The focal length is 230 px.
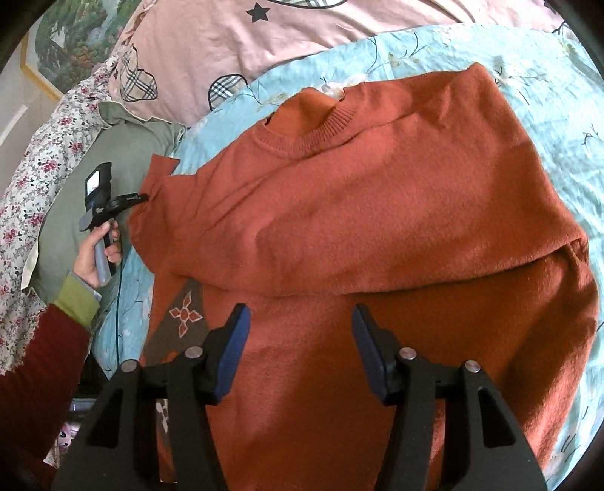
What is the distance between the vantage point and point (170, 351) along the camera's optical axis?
21.6cm

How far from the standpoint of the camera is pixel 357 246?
0.17m

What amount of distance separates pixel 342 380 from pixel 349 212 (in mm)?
124

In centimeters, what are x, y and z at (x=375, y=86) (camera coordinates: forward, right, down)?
(20.4, 8.5, -18.2)

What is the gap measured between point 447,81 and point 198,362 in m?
0.28

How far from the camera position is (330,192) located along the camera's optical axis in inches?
7.64

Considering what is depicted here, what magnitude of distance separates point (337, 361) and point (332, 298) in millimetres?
47

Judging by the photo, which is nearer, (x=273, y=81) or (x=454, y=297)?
(x=454, y=297)

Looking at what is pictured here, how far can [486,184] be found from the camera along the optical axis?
123 mm

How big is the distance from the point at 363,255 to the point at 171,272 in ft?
0.78

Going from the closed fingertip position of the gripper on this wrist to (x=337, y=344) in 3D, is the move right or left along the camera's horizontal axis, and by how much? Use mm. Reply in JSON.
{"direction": "right", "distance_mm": 26}

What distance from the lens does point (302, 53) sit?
0.31 meters

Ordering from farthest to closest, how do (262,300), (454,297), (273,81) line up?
(273,81) > (262,300) > (454,297)

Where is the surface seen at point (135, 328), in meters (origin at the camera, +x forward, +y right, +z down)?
(0.305, -0.279, 0.135)

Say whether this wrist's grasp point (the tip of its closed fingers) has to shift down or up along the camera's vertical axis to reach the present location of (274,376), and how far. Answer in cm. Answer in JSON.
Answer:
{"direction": "down", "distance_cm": 6.4}

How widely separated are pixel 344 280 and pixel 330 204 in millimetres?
64

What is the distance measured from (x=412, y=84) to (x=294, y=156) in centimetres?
16.1

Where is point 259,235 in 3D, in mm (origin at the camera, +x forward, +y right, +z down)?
(208, -36, -12)

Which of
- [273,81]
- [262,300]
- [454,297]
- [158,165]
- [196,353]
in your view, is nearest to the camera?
[196,353]

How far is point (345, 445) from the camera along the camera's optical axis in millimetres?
111

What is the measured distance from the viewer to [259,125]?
0.870 ft

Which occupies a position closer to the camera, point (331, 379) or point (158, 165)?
point (331, 379)

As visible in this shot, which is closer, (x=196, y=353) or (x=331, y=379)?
(x=196, y=353)

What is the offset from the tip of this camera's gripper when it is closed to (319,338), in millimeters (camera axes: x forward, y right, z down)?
(33, 13, 29)

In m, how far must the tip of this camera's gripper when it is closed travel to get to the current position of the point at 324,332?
0.04

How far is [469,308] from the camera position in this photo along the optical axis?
0.359 ft

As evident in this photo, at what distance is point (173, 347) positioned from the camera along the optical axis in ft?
0.71
